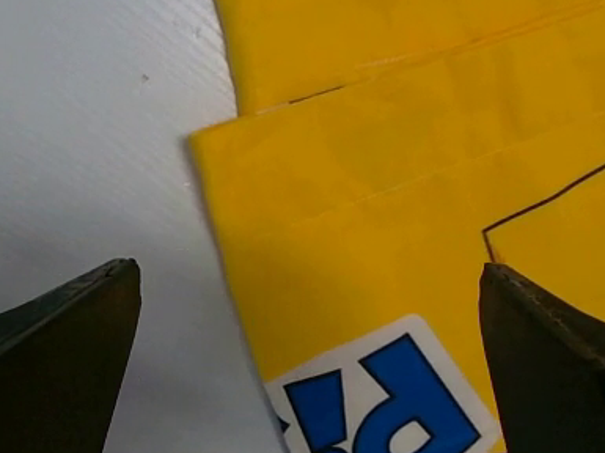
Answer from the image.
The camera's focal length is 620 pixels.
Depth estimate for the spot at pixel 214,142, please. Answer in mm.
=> 234
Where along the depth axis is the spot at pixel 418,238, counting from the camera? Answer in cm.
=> 25.5
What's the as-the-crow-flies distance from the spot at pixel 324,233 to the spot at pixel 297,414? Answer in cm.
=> 7.6
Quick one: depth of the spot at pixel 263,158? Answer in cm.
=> 23.8
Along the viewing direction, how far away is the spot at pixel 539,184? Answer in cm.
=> 26.2
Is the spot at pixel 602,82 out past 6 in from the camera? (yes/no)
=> yes
